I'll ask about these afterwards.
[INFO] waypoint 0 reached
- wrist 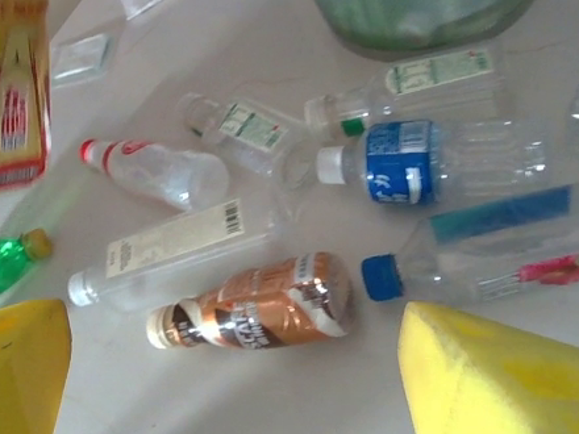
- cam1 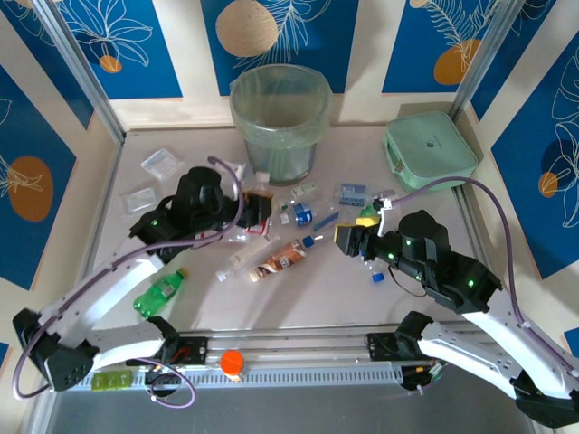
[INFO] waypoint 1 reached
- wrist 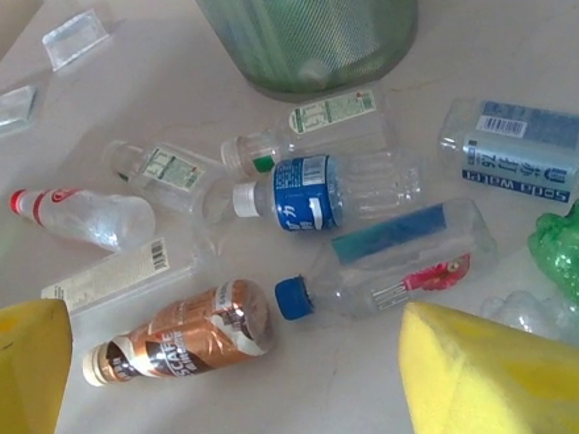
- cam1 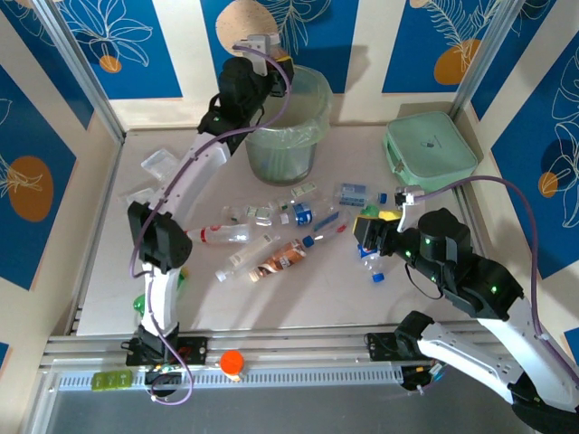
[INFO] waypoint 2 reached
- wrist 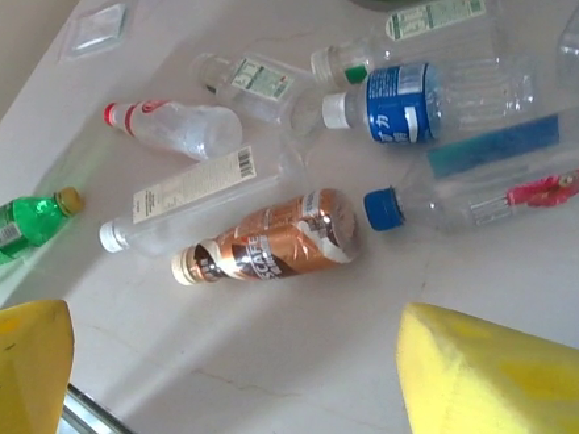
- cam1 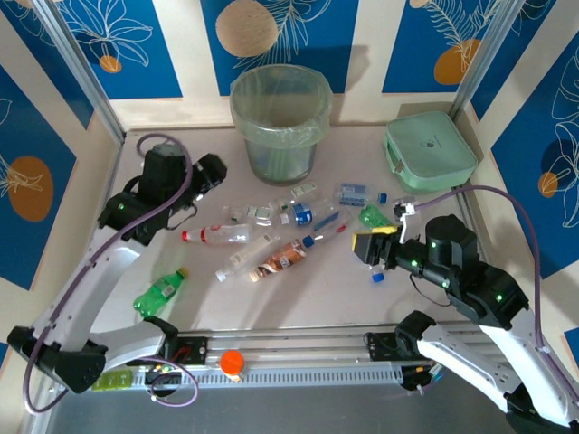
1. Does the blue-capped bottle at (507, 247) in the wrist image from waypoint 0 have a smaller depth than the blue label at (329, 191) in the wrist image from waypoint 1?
yes
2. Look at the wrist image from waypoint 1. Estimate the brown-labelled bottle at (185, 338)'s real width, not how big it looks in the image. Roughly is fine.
54 mm
